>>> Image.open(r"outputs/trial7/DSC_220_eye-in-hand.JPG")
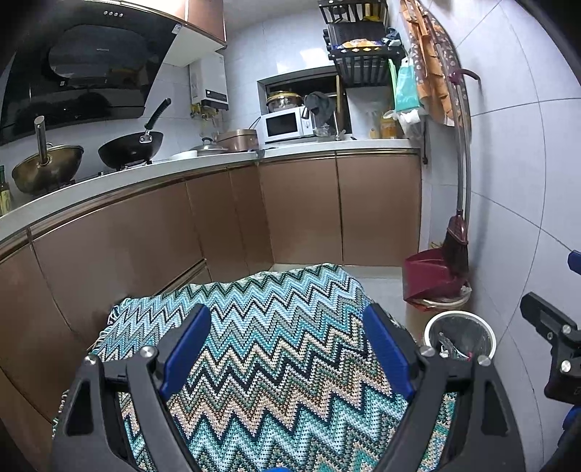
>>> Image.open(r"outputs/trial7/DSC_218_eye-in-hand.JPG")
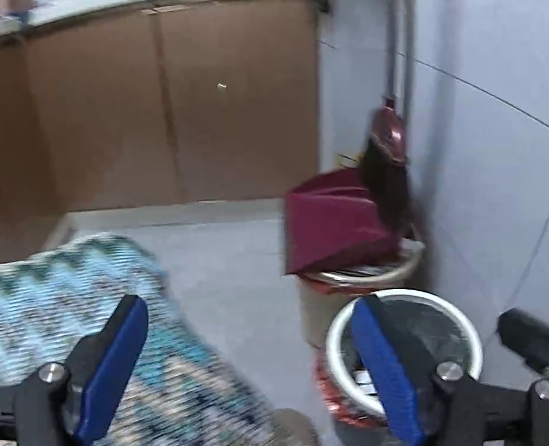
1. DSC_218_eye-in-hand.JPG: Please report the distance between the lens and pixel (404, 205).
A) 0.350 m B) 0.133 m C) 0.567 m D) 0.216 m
C
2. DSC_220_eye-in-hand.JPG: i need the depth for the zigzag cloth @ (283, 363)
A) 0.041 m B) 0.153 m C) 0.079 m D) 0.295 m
D
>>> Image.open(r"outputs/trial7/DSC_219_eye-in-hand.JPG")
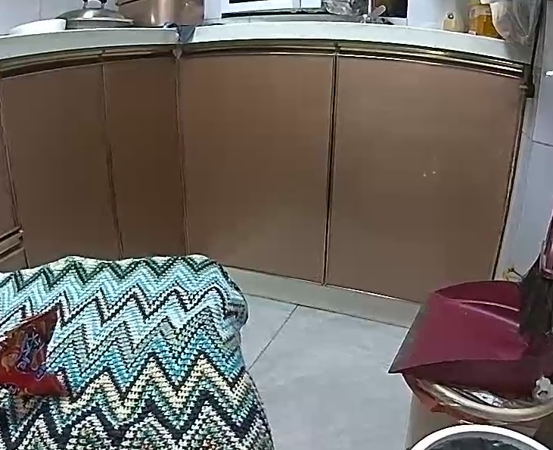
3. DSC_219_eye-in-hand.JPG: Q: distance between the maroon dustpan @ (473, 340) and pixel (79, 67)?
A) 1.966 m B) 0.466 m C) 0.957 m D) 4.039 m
C
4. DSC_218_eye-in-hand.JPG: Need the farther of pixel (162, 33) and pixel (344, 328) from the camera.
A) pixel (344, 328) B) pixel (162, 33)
B
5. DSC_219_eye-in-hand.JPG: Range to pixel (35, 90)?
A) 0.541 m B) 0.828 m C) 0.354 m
B
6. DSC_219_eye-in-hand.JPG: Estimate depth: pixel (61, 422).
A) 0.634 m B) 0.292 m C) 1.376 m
B
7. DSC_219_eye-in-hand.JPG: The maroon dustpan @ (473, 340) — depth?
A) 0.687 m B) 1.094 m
A
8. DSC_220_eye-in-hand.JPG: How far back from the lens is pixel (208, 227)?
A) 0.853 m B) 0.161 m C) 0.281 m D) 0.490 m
A
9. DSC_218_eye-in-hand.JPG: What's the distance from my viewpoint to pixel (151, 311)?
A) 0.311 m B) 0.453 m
A
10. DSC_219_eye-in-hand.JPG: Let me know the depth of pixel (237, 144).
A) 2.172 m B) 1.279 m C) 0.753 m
B
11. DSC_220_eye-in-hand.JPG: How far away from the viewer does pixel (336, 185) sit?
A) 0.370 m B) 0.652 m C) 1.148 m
C
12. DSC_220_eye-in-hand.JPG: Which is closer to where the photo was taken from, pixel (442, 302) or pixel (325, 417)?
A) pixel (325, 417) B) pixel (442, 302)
A
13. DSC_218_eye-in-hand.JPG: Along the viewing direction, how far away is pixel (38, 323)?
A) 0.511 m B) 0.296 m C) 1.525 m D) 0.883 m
B
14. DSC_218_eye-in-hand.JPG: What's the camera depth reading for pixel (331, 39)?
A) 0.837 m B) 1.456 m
A
